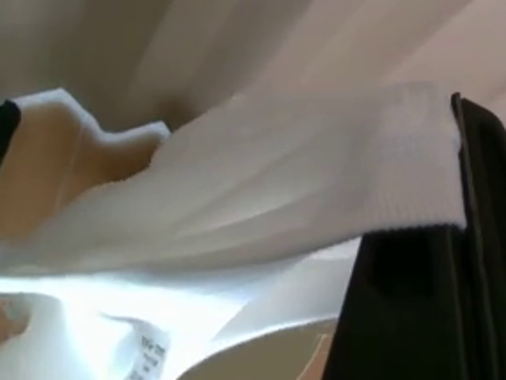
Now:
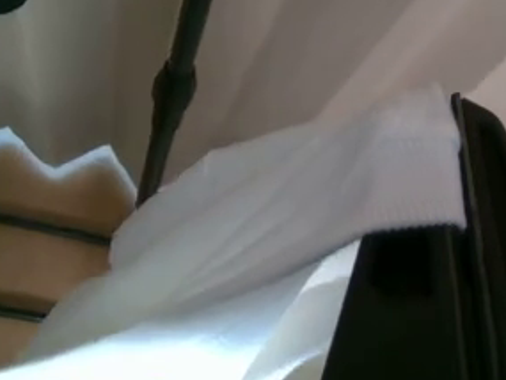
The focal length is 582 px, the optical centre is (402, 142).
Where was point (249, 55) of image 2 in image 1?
out of view
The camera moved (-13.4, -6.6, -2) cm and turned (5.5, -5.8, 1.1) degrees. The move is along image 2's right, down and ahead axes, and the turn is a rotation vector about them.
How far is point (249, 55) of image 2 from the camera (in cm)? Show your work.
Same point in image 1: out of view, so can't triangulate
Depth ≈ 84.7 cm
